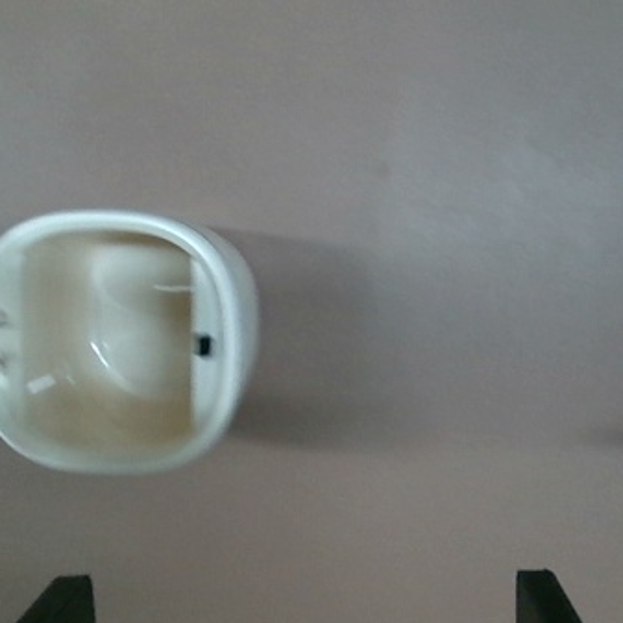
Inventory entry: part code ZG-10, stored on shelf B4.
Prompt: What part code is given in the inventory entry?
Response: The part code is ZG-10.

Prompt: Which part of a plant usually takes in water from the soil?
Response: The roots

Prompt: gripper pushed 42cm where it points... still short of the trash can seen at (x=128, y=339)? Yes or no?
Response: No

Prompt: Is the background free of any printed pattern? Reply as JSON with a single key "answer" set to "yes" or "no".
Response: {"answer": "yes"}

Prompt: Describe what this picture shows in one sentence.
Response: A glossy white container with rounded corners and a small black mark near its rim sits at the left on a greyish surface, with the dark tips of a gripper at the bottom edge.

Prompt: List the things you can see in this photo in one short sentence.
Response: There is a white open container on a plain surface and two dark gripper tips.

